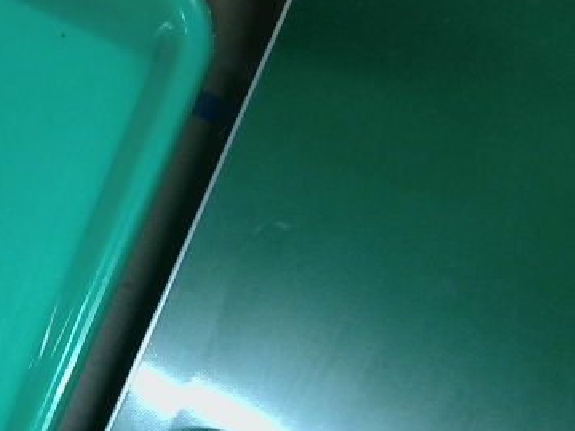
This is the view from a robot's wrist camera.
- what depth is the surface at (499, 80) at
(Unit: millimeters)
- 237 millimeters
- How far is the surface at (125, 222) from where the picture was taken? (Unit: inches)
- 10.7 inches
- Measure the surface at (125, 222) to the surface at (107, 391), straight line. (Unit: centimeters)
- 8.3 centimeters
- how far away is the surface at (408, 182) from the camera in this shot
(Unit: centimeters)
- 24.0 centimeters
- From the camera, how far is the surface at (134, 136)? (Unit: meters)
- 0.280 meters
